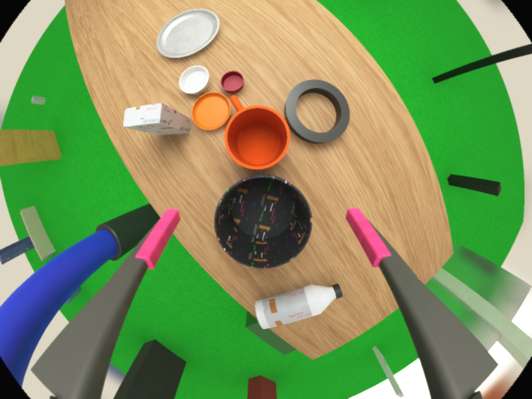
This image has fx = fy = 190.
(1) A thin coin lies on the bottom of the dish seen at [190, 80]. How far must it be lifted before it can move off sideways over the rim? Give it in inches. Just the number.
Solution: 0.6
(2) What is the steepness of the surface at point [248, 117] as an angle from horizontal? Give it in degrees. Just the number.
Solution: 89
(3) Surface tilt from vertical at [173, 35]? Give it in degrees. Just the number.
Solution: 90
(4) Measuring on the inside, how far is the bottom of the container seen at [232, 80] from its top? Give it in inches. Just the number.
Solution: 0.6
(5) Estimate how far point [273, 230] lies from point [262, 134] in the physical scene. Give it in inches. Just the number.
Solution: 6.3
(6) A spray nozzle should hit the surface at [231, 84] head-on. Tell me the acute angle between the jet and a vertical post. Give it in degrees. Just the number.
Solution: 0
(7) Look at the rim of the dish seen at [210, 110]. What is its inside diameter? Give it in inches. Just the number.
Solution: 2.5
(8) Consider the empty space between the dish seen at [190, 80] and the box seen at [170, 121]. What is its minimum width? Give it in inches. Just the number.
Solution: 1.7
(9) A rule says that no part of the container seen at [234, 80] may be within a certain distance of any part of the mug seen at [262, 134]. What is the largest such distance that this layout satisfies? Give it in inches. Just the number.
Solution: 1.0
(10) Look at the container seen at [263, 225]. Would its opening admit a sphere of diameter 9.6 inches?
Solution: No.
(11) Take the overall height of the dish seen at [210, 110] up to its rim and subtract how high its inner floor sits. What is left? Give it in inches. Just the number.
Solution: 0.3
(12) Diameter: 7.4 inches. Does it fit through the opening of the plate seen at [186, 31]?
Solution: No.
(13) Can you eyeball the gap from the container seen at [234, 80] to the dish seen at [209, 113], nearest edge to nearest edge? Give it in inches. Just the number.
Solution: 0.3
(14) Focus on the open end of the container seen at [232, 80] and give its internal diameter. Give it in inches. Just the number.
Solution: 1.4
